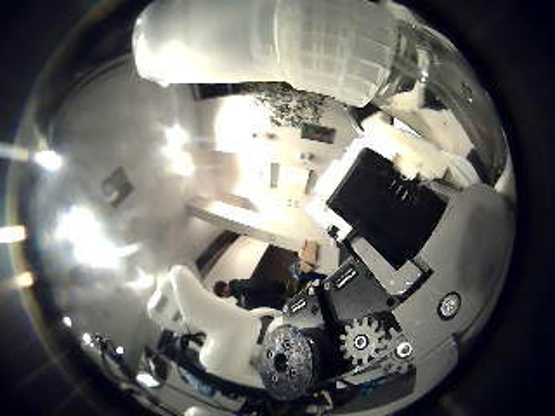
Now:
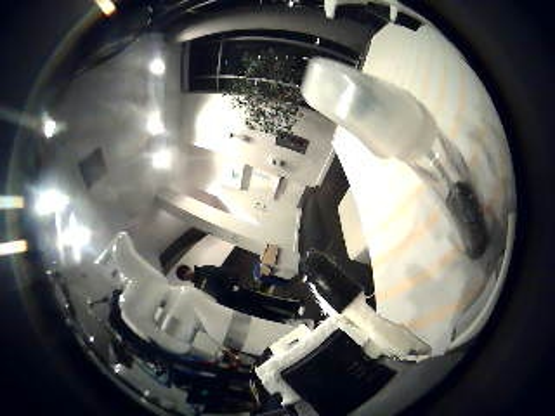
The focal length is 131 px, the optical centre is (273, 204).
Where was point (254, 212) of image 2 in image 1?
[286, 209]
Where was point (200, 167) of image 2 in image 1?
[226, 170]
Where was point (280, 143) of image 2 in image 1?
[306, 136]
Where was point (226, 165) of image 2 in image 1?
[252, 165]
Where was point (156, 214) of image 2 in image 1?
[188, 221]
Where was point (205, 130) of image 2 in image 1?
[226, 134]
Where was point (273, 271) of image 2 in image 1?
[314, 268]
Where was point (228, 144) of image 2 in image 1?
[252, 144]
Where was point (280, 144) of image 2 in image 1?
[306, 137]
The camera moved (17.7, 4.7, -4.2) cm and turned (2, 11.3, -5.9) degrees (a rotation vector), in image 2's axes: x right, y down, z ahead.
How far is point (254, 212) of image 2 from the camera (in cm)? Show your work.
Match in image 1: (286, 209)
Lens distortion: small
Corrected for the turn = (286, 209) rotated by (-2, -11.3, 5.9) degrees = (259, 214)
Shift in x = 259 − 254 = 5 px, too small to triangulate
Depth by eye ≈ 457.7 cm
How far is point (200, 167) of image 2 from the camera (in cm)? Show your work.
Match in image 1: (226, 170)
Lens distortion: too large to triangulate
Depth by eye ≈ 410.2 cm
